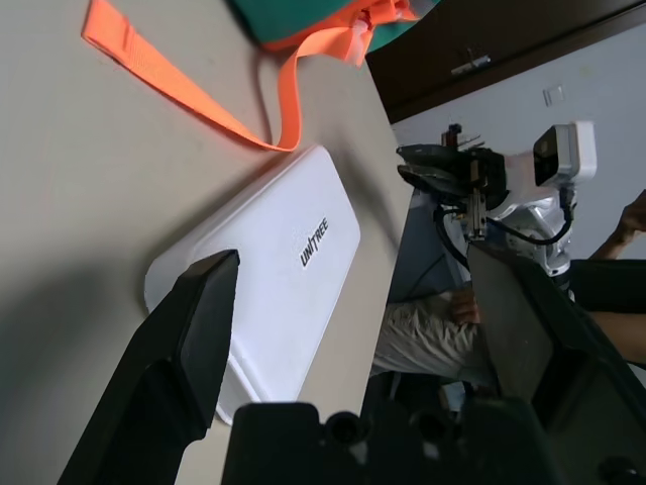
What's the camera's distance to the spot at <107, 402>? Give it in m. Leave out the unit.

0.068

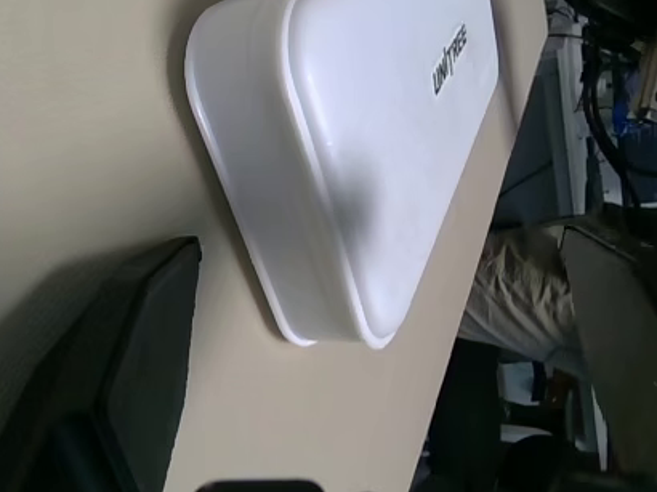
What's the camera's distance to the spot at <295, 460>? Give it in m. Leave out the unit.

0.178

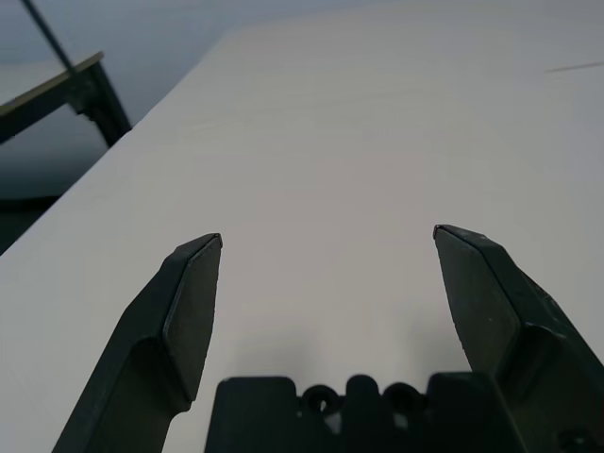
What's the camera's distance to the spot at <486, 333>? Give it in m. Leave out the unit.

0.091

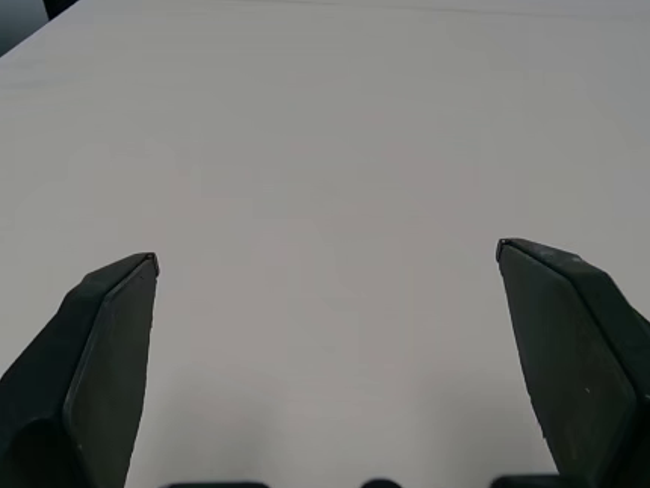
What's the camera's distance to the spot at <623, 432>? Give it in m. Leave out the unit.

0.080

